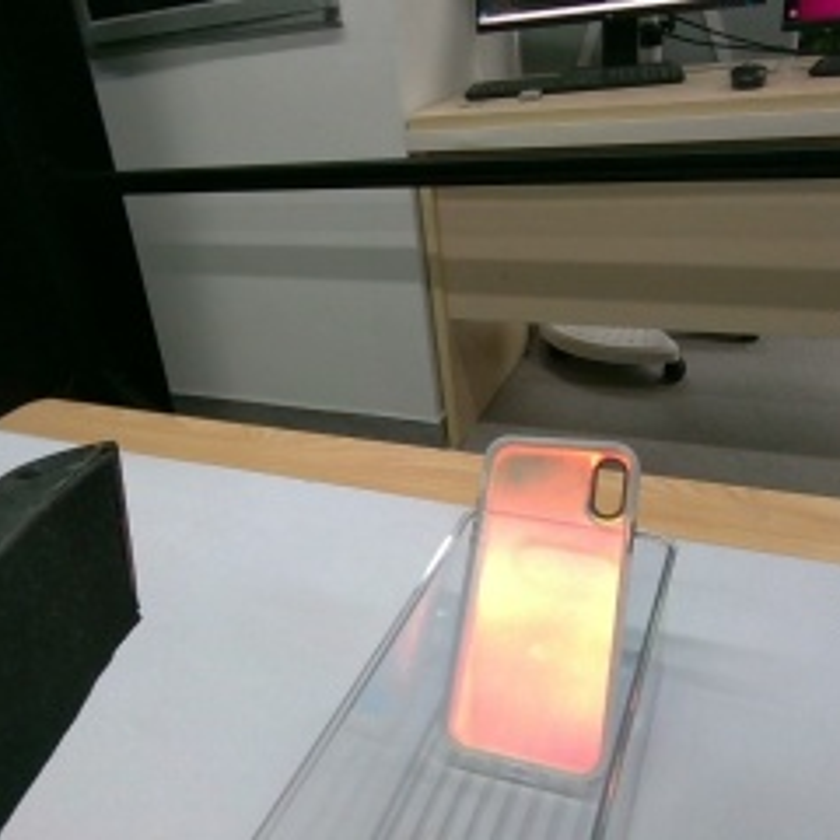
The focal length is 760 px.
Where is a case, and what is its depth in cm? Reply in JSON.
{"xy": [540, 607], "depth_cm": 33.9}
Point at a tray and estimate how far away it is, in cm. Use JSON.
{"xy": [372, 736], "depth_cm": 29.4}
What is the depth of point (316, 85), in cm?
148.6
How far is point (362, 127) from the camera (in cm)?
148.7
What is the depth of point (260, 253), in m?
1.747
